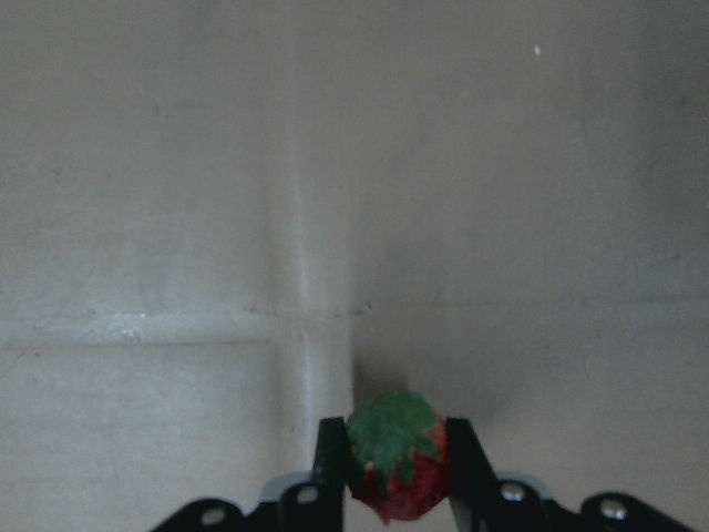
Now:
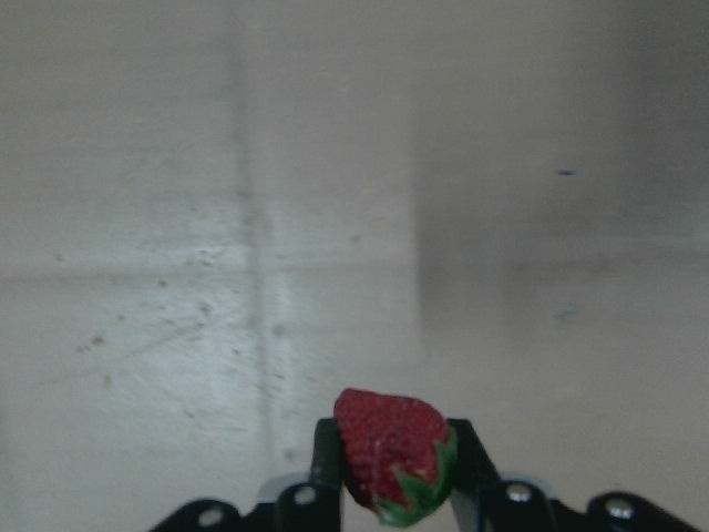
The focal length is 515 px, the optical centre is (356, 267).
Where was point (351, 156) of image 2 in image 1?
out of view
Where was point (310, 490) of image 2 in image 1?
on the gripper
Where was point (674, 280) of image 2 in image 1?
[75, 375]
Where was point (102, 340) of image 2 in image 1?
out of view
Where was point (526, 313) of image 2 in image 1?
out of view
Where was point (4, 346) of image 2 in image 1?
out of view
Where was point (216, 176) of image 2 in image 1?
out of view
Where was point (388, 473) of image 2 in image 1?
moved
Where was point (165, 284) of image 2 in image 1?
out of view
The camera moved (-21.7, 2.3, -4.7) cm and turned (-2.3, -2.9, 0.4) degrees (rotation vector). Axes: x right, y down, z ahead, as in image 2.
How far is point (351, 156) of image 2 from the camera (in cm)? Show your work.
In image 1: out of view, so can't triangulate
Depth ≈ 21.6 cm
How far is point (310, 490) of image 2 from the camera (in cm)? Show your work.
In image 1: it moves with the camera, so can't triangulate
Depth ≈ 11.5 cm
